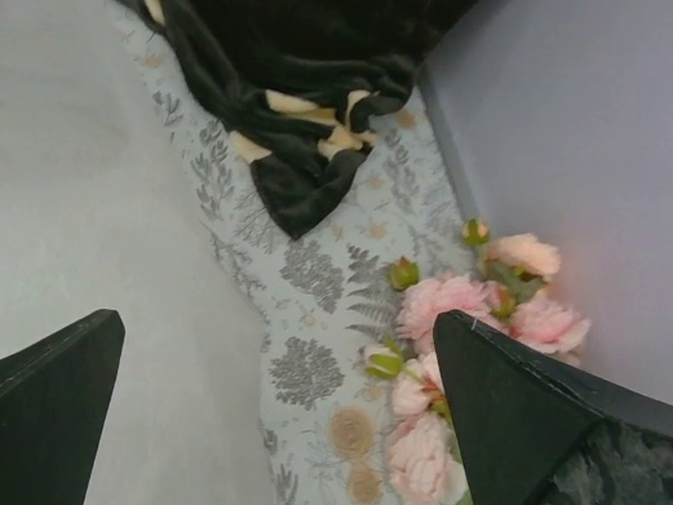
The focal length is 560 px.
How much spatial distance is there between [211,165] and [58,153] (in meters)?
0.130

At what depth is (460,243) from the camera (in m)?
0.586

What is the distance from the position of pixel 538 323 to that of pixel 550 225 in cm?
11.4

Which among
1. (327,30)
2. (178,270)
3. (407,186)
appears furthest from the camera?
(407,186)

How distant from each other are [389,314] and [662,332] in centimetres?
21.0

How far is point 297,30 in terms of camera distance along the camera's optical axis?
493mm

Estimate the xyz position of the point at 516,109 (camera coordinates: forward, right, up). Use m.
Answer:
(0.571, 0.175, 0.142)

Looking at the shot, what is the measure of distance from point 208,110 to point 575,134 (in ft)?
1.093

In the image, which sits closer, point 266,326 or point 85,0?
point 266,326

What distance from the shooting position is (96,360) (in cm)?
12.5

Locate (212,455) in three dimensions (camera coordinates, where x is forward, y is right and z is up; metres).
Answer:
(0.395, -0.090, -0.147)

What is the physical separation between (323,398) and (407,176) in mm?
259

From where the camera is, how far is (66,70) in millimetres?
480

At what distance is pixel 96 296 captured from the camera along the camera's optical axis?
0.408 meters

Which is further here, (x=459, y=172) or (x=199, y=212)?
(x=459, y=172)

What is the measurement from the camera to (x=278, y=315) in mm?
465

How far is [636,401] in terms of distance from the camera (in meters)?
0.089

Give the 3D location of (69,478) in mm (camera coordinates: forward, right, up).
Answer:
(109, -55, -47)

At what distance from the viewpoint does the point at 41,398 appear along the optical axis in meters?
0.096

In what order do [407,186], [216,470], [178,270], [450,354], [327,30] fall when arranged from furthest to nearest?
[407,186] → [327,30] → [178,270] → [216,470] → [450,354]

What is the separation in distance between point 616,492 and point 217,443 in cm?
36.5

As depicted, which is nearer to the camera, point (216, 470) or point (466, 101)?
point (216, 470)

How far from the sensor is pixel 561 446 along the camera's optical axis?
0.287 feet
